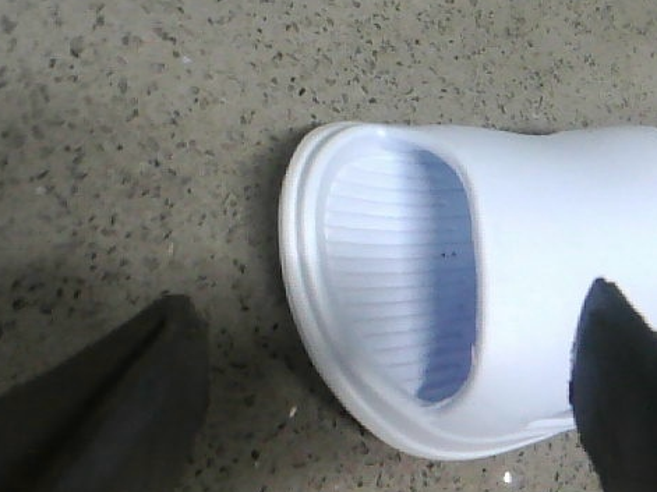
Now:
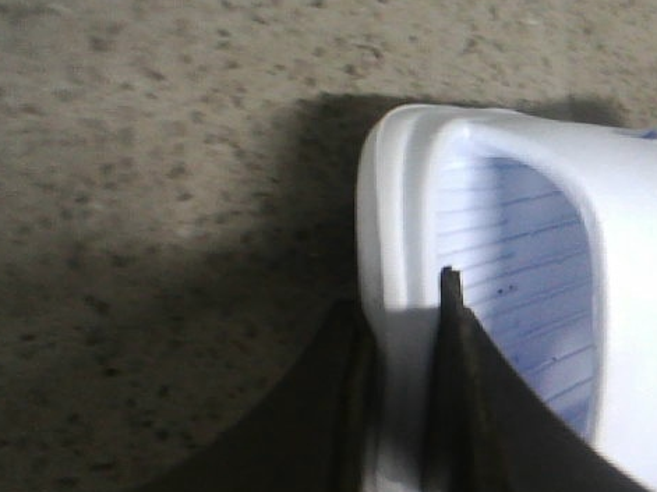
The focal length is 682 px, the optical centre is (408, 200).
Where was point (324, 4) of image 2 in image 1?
[378, 100]
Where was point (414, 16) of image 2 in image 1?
[442, 109]
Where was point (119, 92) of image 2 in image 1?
[255, 145]
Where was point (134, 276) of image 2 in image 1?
[259, 248]
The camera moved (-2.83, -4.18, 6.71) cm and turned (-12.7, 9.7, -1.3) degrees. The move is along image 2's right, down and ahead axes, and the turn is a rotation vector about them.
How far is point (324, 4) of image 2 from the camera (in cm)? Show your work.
Same point in image 1: (378, 100)
Lens distortion: small
With the camera's turn undone = (378, 100) rotated by (12.7, -9.7, 1.3) degrees = (259, -69)
Parallax in y = -69 - 4 = -73 px
Pixels from centre = -69 - 200 = -269 px
Depth = (focal length × move down - pixels from centre × move ahead) / parallax = (682 × (-4.18) - (-269) × 6.71) / (-73) = (-2850.76 - (-1804.99)) / (-73) = -1045.77 / (-73) = 14.3 cm
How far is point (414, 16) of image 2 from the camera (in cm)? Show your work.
Same point in image 1: (442, 109)
Lens distortion: small
With the camera's turn undone = (442, 109) rotated by (12.7, -9.7, 1.3) degrees = (328, -54)
Parallax in x = 328 - 414 = -86 px
Pixels from centre = 328 - 408 = -80 px
Depth = (focal length × move right - pixels from centre × move ahead) / parallax = (682 × (-2.83) - (-80) × 6.71) / (-86) = (-1930.06 - (-536.8)) / (-86) = -1393.26 / (-86) = 16.2 cm
